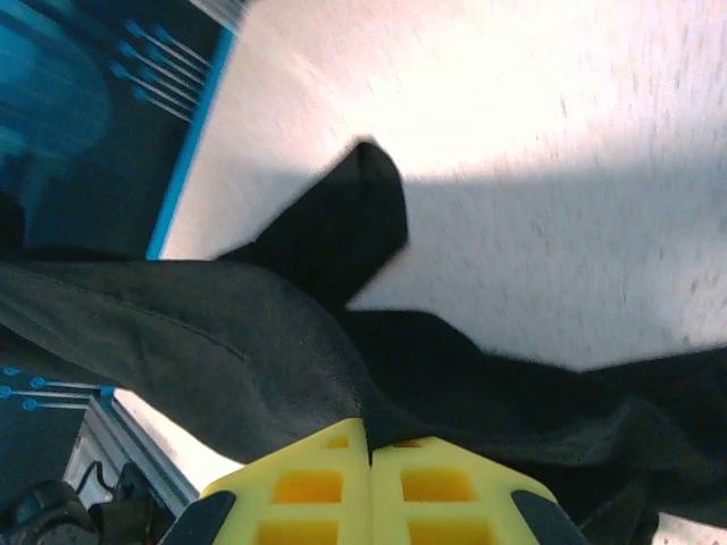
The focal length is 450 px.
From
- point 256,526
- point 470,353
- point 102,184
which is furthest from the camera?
point 102,184

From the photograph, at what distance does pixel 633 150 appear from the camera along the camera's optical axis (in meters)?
0.286

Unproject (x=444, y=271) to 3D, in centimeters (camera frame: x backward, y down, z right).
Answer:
(-35.7, -0.4, 6.4)

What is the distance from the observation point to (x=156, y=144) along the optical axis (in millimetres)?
771

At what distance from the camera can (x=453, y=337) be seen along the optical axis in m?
0.335

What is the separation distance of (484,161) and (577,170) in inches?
2.99

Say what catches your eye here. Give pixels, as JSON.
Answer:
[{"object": "black cloth", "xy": [261, 352]}]

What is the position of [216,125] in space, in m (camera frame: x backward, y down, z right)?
(-0.714, -0.245, -0.240)

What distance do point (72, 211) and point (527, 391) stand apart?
72.9 centimetres

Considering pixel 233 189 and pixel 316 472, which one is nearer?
pixel 316 472

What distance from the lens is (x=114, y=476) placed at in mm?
639

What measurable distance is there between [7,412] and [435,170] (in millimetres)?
751

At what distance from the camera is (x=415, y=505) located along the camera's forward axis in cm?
6.1

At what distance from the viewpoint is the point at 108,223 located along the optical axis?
2.430 feet

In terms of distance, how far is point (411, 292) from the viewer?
1.226 feet

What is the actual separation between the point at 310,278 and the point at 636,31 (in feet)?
1.071

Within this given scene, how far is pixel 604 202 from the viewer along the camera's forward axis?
0.949ft

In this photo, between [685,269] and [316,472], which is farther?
[685,269]
